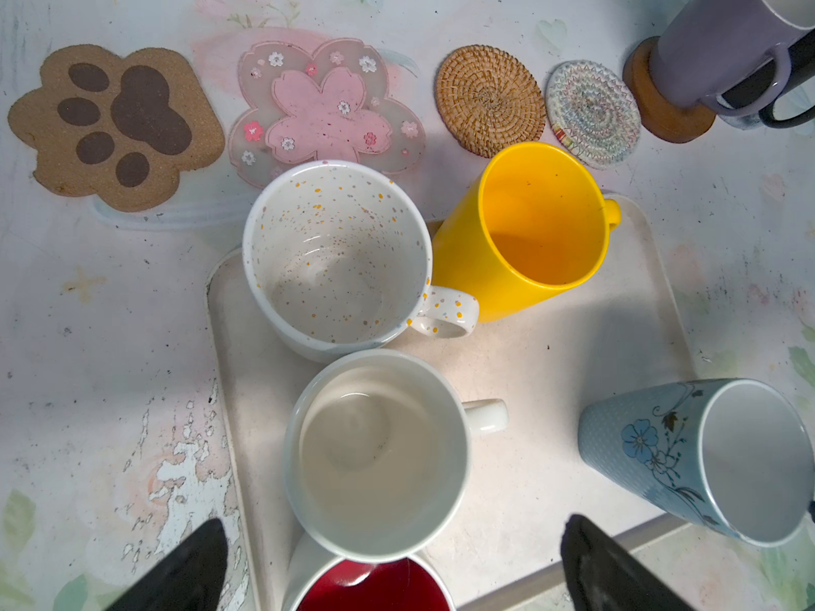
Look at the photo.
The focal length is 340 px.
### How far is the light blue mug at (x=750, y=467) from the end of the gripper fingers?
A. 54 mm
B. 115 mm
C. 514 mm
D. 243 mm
D

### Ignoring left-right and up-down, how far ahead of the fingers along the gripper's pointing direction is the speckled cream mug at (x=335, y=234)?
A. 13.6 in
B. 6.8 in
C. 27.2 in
B

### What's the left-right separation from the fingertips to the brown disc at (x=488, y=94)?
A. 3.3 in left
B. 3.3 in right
B

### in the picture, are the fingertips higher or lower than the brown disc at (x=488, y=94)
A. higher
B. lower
B

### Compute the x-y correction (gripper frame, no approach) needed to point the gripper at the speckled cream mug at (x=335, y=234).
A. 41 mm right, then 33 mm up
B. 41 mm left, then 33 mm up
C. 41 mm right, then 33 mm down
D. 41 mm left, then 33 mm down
B

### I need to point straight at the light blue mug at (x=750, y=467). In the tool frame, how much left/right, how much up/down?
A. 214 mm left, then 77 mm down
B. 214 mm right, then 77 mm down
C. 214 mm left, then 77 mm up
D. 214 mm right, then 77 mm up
B

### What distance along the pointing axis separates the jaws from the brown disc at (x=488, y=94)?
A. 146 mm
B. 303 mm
B

